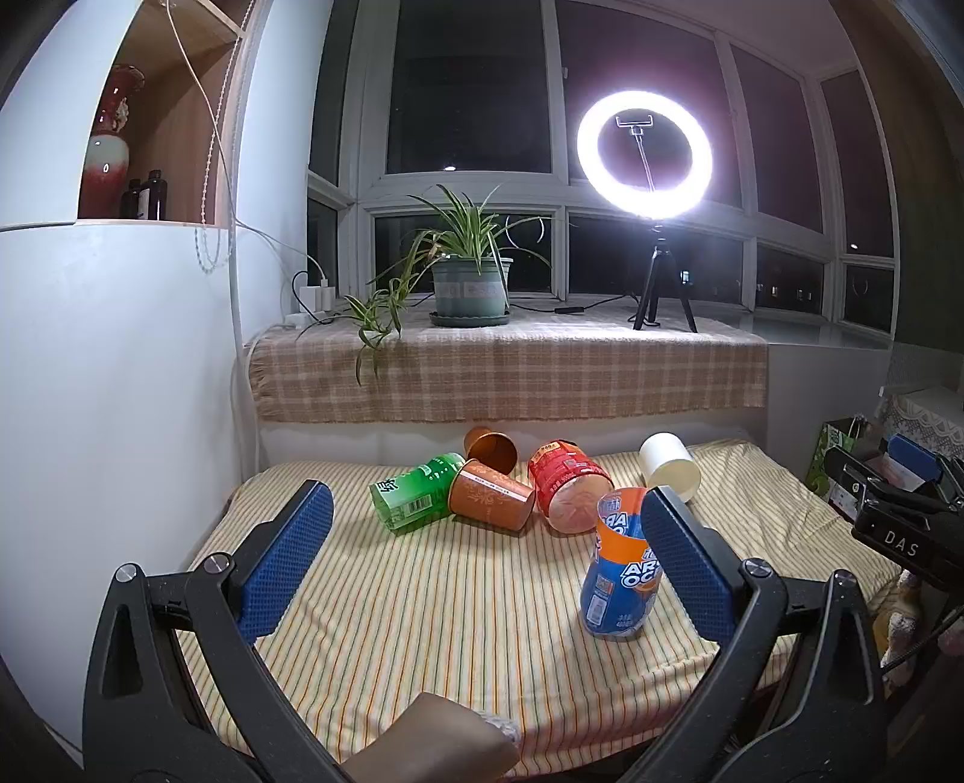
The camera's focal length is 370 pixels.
- Starting above the brown cup at (x=483, y=493), does the gripper need to move left in the image to reach the white cup at (x=667, y=463)?
- no
- If a scanner bar swept this photo starting at its right side, which would it pass over later, the brown cup at (x=483, y=493) or the white cup at (x=667, y=463)?
- the brown cup
